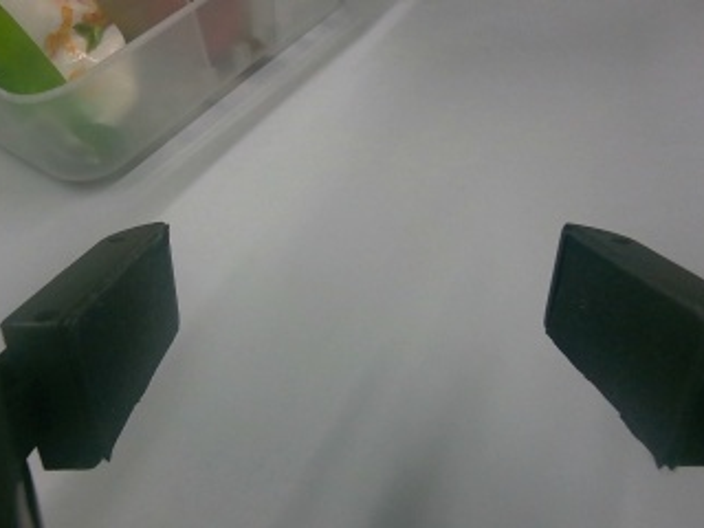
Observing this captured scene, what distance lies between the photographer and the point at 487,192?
20.2 centimetres

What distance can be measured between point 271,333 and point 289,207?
0.195 feet

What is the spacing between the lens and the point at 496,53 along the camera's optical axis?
0.27 m

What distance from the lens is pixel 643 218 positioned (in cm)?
19.1

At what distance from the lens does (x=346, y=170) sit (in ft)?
0.69

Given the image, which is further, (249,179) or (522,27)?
(522,27)

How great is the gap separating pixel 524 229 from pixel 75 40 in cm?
19.8

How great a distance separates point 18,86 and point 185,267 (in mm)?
89

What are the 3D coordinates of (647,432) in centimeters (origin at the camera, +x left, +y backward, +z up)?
(-4.7, -7.7, -2.7)

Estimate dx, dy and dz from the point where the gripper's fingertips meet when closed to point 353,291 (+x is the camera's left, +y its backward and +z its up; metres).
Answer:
(0.005, -0.059, -0.003)

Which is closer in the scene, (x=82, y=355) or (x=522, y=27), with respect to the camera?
(x=82, y=355)

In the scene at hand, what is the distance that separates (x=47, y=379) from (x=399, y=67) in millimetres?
242

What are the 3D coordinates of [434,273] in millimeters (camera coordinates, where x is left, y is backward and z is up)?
(-30, -176, -4)

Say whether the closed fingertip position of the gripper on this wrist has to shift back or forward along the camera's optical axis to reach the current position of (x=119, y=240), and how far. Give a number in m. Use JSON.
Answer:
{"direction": "back", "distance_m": 0.022}

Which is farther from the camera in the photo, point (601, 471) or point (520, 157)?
point (520, 157)

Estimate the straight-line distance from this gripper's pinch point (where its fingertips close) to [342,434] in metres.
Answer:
0.05

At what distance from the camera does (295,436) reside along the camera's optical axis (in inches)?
5.52

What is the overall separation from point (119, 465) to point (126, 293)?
0.08 metres

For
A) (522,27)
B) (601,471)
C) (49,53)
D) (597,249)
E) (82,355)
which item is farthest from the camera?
(522,27)

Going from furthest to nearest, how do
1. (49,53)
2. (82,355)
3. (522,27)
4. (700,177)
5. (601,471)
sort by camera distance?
(522,27), (700,177), (49,53), (601,471), (82,355)

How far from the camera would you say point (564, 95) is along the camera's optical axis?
24.2 centimetres

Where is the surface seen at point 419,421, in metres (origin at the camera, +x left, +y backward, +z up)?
(-0.020, -0.143, -0.047)

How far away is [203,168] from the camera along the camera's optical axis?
21.4 cm

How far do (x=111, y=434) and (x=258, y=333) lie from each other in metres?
0.09

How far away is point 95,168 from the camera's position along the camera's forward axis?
19.8cm

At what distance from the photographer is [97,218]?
196mm

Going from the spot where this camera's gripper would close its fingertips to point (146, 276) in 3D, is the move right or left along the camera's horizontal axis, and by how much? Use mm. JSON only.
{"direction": "left", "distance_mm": 43}
